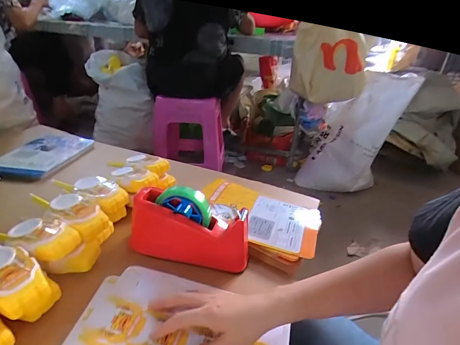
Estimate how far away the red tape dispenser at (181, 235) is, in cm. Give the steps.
Edge pixels: (131, 217), (248, 240)
True span ≈ 19.8 cm
Apparent span = √((248 - 131)² + (240 - 217)²) = 119 px
Focal length ≈ 300 px
Depth = focal length · true span / apparent span = 300 · 19.8 / 119 = 49.9 cm
